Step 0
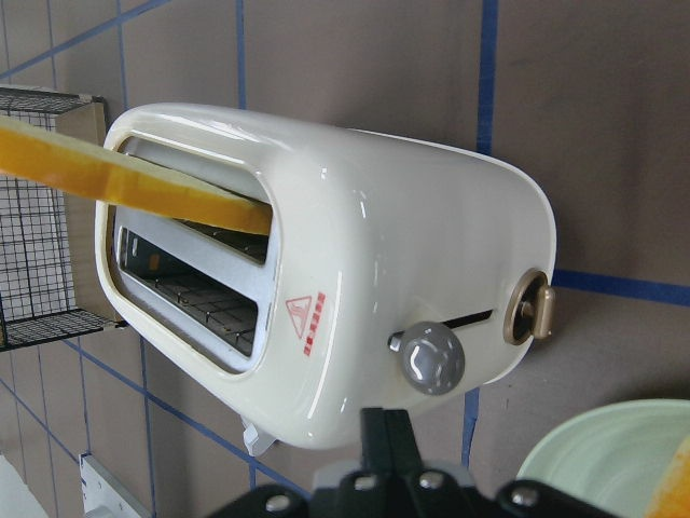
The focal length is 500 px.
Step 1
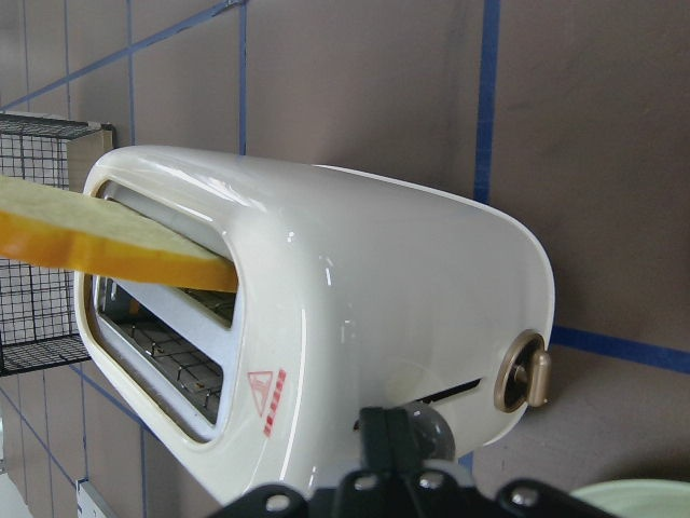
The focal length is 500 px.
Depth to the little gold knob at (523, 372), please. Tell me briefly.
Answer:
22.5 cm or so.
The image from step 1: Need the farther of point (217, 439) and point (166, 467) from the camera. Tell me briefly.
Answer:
It would be point (166, 467).
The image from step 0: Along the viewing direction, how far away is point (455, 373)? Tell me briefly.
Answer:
I'd say 16.4 cm.
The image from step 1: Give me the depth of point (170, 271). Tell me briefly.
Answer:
18.6 cm or so.
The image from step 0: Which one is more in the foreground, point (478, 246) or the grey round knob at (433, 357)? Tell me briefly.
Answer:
Should be the grey round knob at (433, 357).
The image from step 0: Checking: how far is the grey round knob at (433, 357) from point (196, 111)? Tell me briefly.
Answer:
Around 15.5 cm, point to point.
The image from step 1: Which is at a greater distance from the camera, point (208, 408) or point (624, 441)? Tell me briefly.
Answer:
Point (624, 441) is farther.
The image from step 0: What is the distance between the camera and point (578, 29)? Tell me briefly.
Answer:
Around 26.1 cm.
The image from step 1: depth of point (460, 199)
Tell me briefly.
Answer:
I'd say 28.2 cm.
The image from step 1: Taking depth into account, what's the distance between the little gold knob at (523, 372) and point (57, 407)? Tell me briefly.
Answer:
I'd say 100.1 cm.
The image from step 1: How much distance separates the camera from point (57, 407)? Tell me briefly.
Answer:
Estimated at 96.1 cm.
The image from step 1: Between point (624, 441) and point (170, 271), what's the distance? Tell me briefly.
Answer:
My estimate is 22.7 cm.
